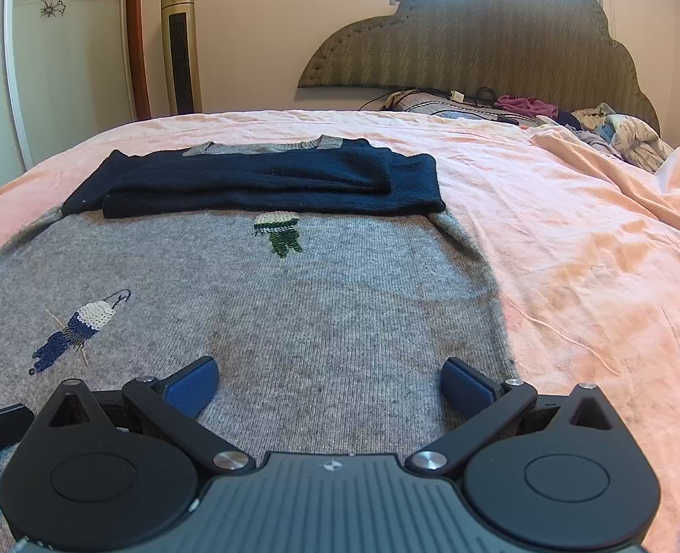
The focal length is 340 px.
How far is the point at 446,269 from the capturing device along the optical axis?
20.2cm

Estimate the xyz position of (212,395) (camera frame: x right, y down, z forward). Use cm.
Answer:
(-5.2, 4.8, 12.5)

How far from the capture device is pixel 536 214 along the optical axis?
267mm

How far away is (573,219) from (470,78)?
127.4 cm

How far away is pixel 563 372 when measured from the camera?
0.135 m

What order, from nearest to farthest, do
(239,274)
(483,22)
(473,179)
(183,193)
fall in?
(239,274), (183,193), (473,179), (483,22)

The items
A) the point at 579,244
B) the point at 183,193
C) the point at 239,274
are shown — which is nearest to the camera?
the point at 239,274

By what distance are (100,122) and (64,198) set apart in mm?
1066

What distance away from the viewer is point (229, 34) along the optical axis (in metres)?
1.096

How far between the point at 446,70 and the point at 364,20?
0.400 meters

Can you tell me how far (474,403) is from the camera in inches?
3.87

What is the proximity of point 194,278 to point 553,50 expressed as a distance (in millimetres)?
1730

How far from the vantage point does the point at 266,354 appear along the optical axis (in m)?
0.147

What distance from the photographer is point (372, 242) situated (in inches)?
8.84

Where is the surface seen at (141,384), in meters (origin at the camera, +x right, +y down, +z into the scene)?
(-0.056, 0.030, 0.080)

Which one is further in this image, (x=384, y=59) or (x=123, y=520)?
(x=384, y=59)

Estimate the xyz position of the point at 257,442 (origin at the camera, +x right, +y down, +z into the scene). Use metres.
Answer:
(-0.030, 0.061, 0.112)

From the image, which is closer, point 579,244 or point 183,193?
point 579,244

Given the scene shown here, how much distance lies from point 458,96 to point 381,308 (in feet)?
3.940

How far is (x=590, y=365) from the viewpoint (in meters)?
0.136

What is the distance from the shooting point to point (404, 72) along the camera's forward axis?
1.200 meters

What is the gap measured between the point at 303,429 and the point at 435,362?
6.5 cm

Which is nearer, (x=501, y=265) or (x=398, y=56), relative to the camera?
(x=501, y=265)
